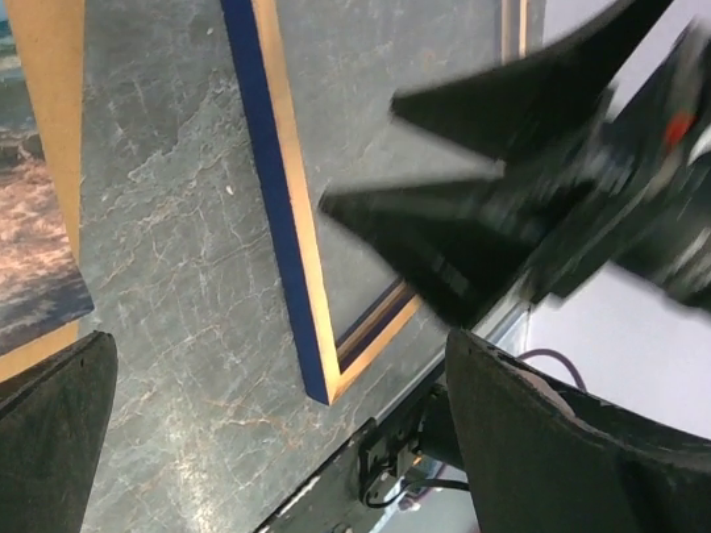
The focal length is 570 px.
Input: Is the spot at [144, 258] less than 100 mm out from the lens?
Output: no
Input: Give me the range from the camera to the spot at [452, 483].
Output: 580 mm
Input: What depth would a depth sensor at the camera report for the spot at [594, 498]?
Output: 81 mm
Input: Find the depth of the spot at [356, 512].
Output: 474 mm
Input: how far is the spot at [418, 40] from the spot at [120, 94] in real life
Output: 249 mm
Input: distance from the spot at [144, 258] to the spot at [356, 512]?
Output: 323 mm
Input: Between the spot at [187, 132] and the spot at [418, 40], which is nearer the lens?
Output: the spot at [187, 132]
